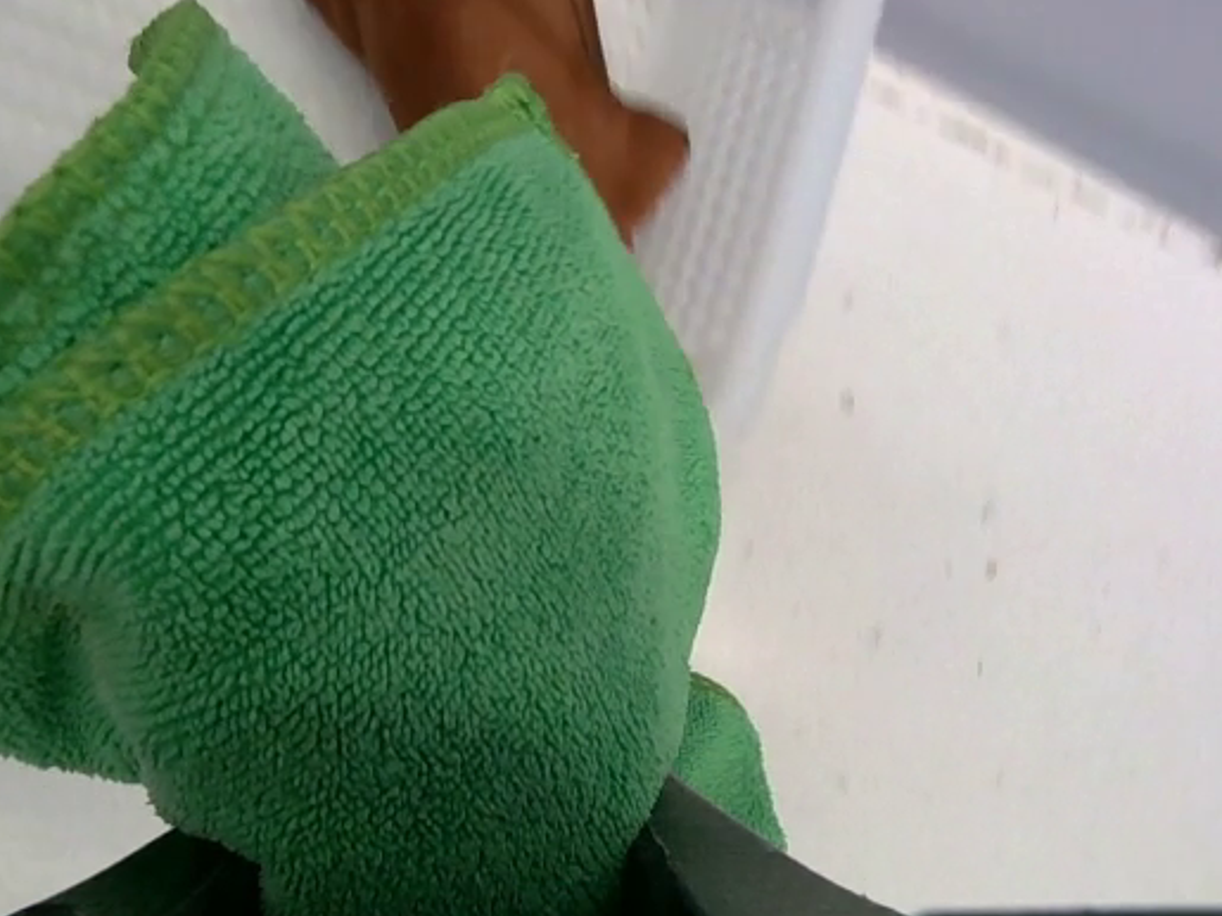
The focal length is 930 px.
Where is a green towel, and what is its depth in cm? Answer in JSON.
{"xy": [271, 492], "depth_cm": 7.7}
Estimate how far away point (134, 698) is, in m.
0.080
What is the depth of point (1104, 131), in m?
0.438
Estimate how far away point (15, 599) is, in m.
0.075
